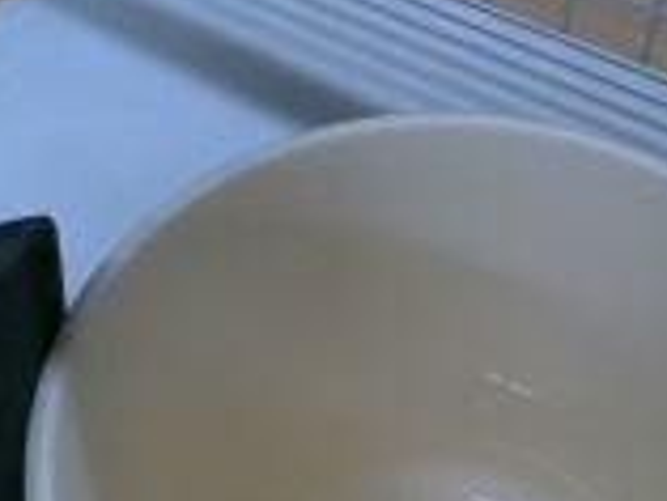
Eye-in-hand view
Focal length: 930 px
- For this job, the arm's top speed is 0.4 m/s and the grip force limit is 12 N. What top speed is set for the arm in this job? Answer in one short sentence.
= The arm's top speed is 0.4 m/s.
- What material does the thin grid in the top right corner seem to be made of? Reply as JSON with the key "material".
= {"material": "metal"}
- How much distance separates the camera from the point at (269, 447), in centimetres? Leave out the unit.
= 11.5
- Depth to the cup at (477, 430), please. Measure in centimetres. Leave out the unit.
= 12.4
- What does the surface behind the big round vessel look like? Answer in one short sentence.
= It is a pale bluish-white surface with parallel lines along part of it.
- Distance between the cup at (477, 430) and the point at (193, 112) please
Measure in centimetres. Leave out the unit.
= 15.6
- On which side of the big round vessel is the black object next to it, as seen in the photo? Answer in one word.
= Left
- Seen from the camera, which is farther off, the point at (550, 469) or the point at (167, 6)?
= point at (167, 6)
